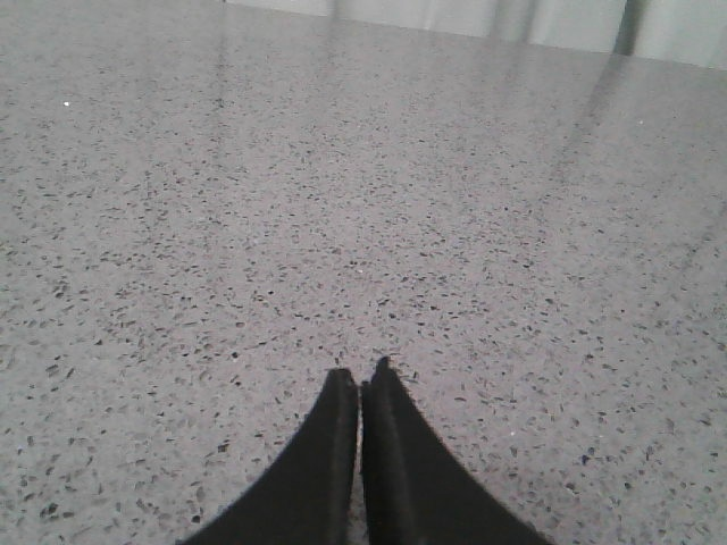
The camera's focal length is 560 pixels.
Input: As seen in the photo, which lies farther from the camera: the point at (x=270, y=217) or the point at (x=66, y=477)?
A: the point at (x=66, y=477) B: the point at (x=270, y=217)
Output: B: the point at (x=270, y=217)
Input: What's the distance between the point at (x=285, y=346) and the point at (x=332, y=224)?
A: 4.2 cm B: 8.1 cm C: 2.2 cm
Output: B: 8.1 cm
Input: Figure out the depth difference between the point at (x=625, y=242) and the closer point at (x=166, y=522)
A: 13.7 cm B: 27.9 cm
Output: A: 13.7 cm
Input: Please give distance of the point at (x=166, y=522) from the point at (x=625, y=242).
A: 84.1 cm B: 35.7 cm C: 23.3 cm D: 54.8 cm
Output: C: 23.3 cm
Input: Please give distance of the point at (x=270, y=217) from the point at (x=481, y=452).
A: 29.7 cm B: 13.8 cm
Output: B: 13.8 cm
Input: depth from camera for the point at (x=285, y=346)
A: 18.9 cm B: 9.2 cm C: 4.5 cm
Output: A: 18.9 cm
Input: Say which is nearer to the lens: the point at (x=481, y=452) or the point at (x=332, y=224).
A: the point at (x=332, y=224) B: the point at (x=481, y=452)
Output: B: the point at (x=481, y=452)
